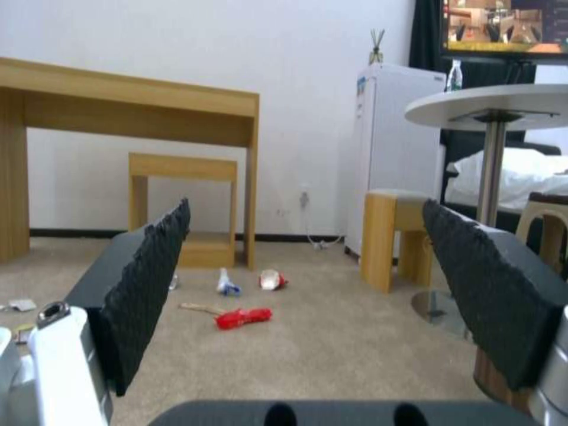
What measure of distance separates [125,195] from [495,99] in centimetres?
221.5

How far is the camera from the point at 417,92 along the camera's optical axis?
6.132 ft

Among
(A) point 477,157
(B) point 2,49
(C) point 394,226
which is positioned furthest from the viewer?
(A) point 477,157

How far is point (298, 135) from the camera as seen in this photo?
7.692 ft

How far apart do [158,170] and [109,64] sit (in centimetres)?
93.3

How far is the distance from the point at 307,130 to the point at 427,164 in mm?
935

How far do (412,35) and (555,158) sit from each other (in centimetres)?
132.9

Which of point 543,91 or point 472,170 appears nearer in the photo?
point 543,91

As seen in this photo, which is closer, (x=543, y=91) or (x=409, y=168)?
(x=543, y=91)

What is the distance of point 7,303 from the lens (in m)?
1.099

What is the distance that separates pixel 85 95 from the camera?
55.88 inches

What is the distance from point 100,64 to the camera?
78.15 inches

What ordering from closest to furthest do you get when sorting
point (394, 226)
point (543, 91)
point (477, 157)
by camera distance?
point (543, 91) → point (394, 226) → point (477, 157)

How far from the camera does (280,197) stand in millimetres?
2348

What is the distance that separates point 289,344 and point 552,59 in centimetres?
121.6

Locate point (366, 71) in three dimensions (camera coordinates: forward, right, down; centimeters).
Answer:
(193.1, 56.4, -72.7)

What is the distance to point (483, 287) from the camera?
0.301ft

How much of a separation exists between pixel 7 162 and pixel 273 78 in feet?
5.576

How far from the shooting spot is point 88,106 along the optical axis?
5.576ft

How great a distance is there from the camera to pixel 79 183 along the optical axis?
199.6 cm

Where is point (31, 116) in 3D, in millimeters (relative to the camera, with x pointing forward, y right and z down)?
(1653, -1489, -426)

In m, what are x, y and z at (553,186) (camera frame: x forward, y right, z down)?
(2.015, 1.940, -0.144)
